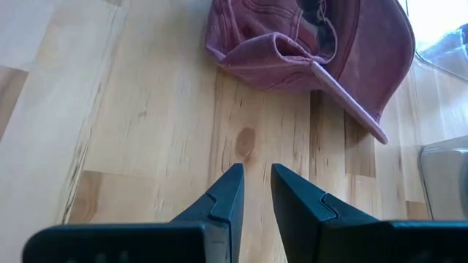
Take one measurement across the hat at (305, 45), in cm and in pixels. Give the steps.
Physical span ~ 18.9 cm
Edges: (209, 16), (403, 76)
Span in pixels = sqrt((403 - 209)**2 + (76 - 16)**2) = 203 px
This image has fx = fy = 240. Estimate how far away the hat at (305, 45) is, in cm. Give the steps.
Distance from the camera = focal length * physical span / span in pixels = 240 * 18.9 / 203 = 22.3 cm
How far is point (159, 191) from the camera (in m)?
0.16
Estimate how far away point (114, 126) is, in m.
0.16
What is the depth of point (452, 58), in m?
0.37
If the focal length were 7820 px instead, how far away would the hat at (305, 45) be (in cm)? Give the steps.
Distance from the camera = focal length * physical span / span in pixels = 7820 * 18.9 / 203 = 728.1 cm
